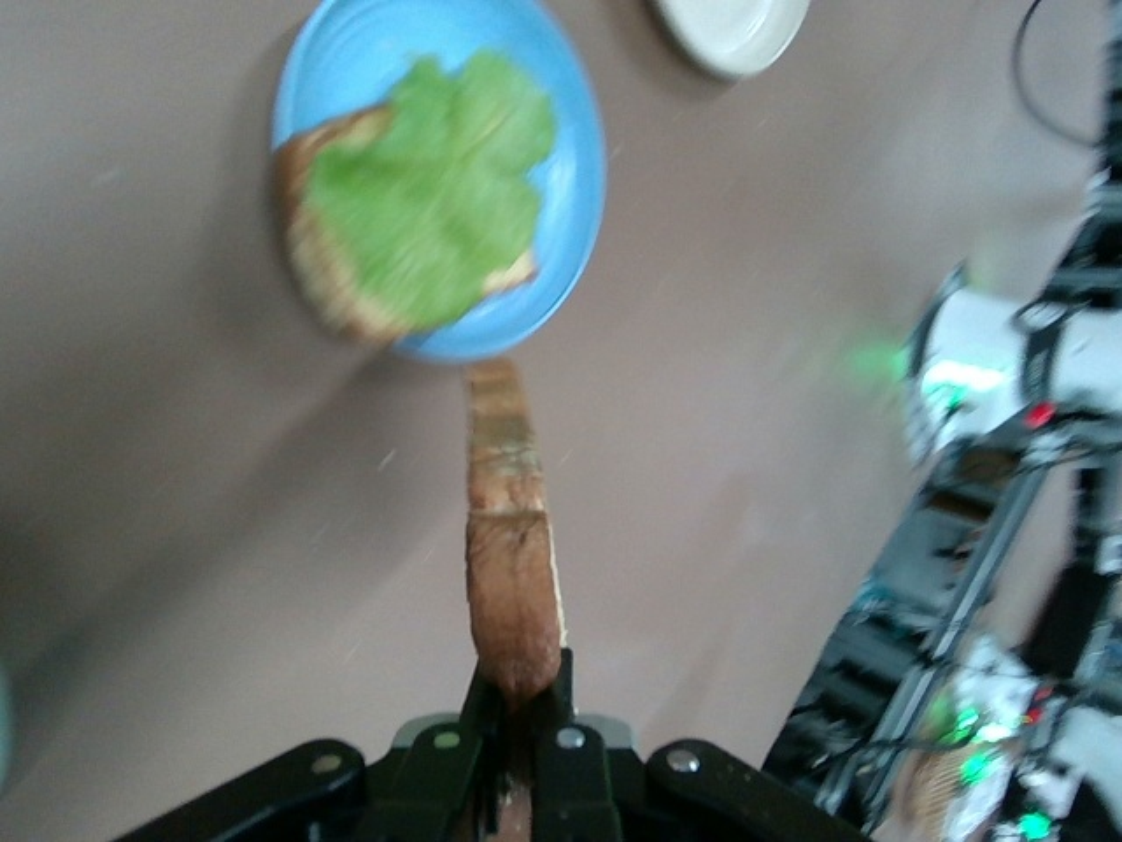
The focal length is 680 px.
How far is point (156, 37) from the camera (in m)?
0.293
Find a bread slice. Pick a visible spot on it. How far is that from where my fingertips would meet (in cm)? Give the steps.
Where the fingertips would meet: pixel (523, 685), depth ~ 16.4 cm
Bread slice: pixel (512, 570), depth ~ 13.8 cm
Forward = object depth - fingertip depth = 13.8 - 16.4 = -2.6 cm
Right of the fingertips ~ -0.1 cm
Down from the fingertips ~ -3.3 cm
Total distance = sqrt(forward**2 + right**2 + down**2) = sqrt((-2.6)**2 + (-0.1)**2 + (-3.3)**2) = 4.2 cm
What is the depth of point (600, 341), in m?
0.493
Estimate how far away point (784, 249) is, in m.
0.602
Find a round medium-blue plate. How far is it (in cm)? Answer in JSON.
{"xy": [356, 44], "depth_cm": 33.3}
